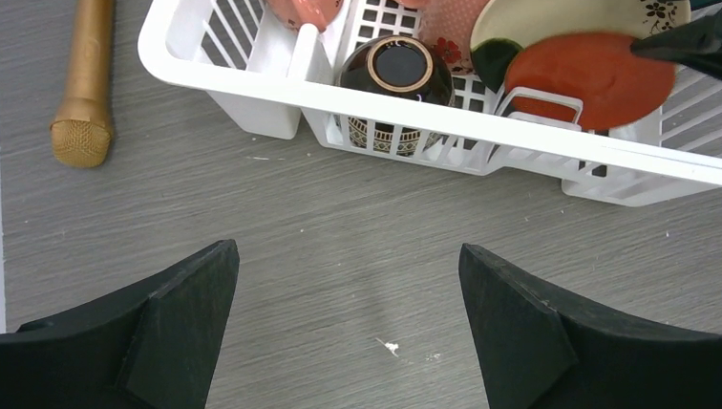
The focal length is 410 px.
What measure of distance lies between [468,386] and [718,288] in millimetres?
238

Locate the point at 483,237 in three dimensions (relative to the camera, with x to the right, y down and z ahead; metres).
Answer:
(0.110, 0.030, 0.374)

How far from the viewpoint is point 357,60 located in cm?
34.3

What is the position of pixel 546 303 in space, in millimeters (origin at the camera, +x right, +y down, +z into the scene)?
(40, 21, 89)

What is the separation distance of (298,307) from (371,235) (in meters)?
0.09

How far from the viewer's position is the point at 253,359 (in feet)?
1.14

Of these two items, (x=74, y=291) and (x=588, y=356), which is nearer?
(x=588, y=356)

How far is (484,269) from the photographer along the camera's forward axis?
0.12 m

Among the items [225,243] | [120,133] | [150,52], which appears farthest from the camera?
[120,133]

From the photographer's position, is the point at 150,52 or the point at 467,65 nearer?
the point at 150,52

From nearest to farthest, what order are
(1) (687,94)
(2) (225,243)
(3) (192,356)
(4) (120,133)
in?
(3) (192,356) → (2) (225,243) → (1) (687,94) → (4) (120,133)

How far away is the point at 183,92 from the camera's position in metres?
0.41

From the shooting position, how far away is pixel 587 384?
0.07m

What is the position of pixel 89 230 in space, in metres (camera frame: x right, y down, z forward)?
(-0.251, 0.024, 0.374)

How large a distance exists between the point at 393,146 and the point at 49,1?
0.41 m

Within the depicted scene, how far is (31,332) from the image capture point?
0.07m

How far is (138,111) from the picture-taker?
403 millimetres

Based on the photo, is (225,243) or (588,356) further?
(225,243)

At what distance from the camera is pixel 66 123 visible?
1.147 feet

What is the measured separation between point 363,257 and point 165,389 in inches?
11.04

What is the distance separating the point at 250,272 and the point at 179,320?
0.27 metres

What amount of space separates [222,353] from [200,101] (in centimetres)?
23.9

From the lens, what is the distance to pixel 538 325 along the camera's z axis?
0.09 meters
